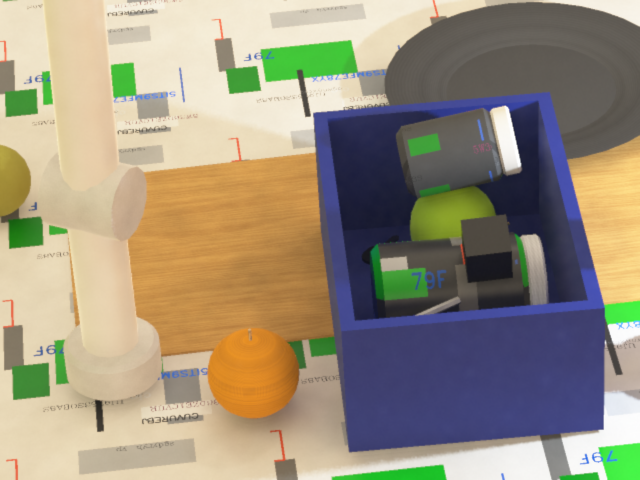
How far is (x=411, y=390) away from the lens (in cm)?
214.3

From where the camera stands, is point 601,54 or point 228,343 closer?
point 228,343

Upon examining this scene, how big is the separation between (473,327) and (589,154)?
1.286ft

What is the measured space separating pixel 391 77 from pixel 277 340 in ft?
1.484

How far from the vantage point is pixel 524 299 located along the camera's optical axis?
7.257ft

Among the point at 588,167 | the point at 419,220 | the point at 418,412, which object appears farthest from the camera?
the point at 588,167

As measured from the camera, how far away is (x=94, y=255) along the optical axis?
217.2 cm

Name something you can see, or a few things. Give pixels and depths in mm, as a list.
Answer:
- cube [486, 248]: 2182 mm
- jar [457, 151]: 2270 mm

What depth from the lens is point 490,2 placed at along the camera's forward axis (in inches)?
106.54

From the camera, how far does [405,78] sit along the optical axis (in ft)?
8.453

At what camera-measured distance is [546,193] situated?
2.341m

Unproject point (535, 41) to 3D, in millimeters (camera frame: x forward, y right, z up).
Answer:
(2631, 203, 187)

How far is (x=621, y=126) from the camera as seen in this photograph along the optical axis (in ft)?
8.190

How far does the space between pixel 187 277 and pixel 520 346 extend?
364 mm

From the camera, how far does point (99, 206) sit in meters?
2.131

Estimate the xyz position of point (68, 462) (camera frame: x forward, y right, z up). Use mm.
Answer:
(2187, -197, -174)

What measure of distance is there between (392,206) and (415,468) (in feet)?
1.028

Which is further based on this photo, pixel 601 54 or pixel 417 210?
pixel 601 54
